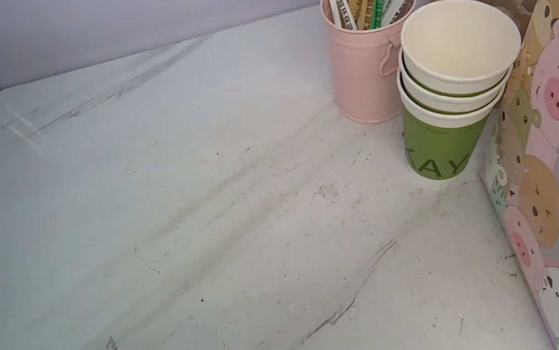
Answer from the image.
What's the depth of the spot at 110,31 in this frame (m)?
Answer: 0.616 m.
Give me the range from the camera to the spot at 443,251. (Unit: m)
Answer: 0.323 m.
Measure how far the spot at 115,39 and the spot at 213,128 are from each other. (Unit: m)
Answer: 0.249 m.
